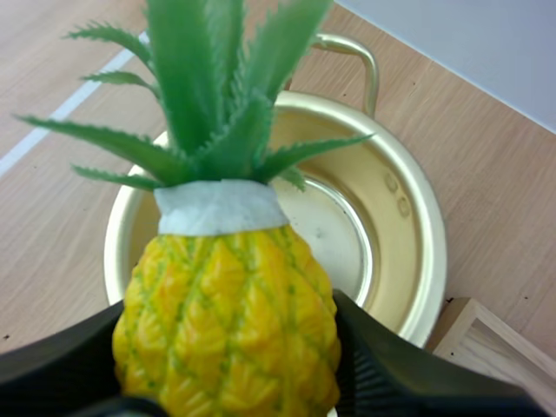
<question>What is the depth value of the pineapple at (221, 287), in centimetres? A rough figure will do. Say it as you would aloud.</question>
<answer>Seven centimetres</answer>
<question>Pixel (451, 208) and the pineapple at (221, 287): distance, in centimetres? A rough figure will do. Say it as you would aloud.</question>
<answer>Twenty-one centimetres</answer>
<question>Along the viewing direction, how far away is pixel (495, 123), in centimetres? A rough figure will do. Say it as you would aloud.</question>
<answer>Twenty-five centimetres</answer>
<question>Guess how far pixel (108, 352) is from the lens. I need it in centimetres. A rough figure will do. Say it as you would aloud.</question>
<answer>Eight centimetres</answer>
<question>Estimate how far from the lens pixel (129, 360) is. I need it in centimetres. A rough figure will do. Say it as you would aloud.</question>
<answer>Seven centimetres</answer>
<question>Report the depth value at pixel (451, 208). I need it in centimetres. A rough figure will do. Say it as you would aloud.</question>
<answer>Twenty-three centimetres</answer>
